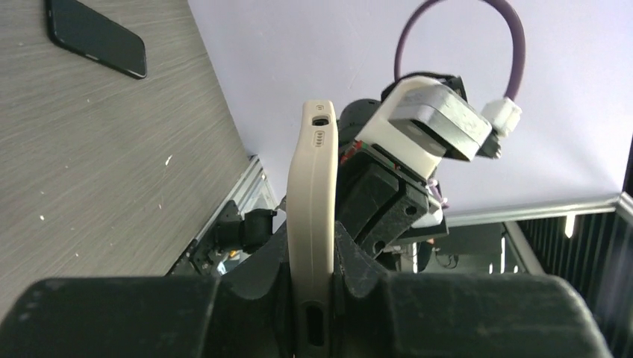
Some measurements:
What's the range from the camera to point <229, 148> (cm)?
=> 81 centimetres.
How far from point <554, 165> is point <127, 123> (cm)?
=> 96 centimetres.
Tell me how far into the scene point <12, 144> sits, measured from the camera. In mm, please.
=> 356 millimetres.
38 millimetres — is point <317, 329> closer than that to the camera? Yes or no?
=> No.
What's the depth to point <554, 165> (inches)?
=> 32 inches.
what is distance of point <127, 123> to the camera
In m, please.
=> 0.51 metres.
